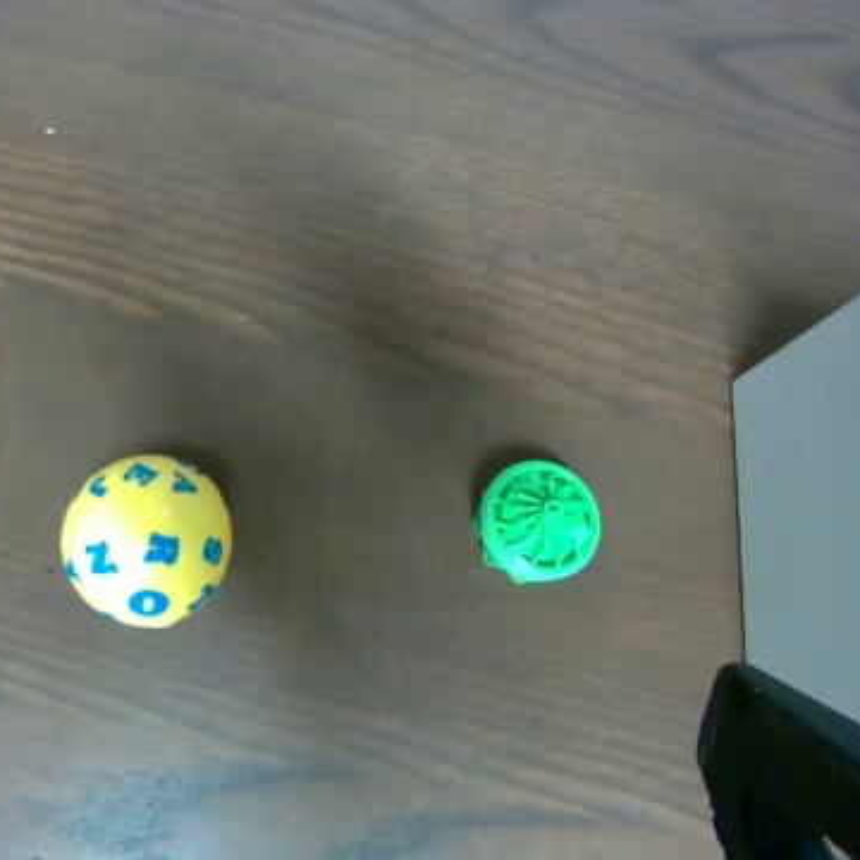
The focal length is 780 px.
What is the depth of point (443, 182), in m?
0.417
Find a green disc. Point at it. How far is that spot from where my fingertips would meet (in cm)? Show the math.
Where the fingertips would meet: at (314, 706), depth ≈ 9.5 cm
Green disc: at (536, 517), depth ≈ 32.6 cm
Ahead = object depth − fingertip depth = 32.6 − 9.5 = 23.1 cm
Right of the fingertips ≈ 9.1 cm
Down from the fingertips ≈ 0.2 cm
Total distance = √(ahead² + right² + down²) = √(23.1² + 9.1² + 0.2²) = 24.8 cm
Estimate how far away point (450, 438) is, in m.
0.368
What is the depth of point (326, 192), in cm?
40.9
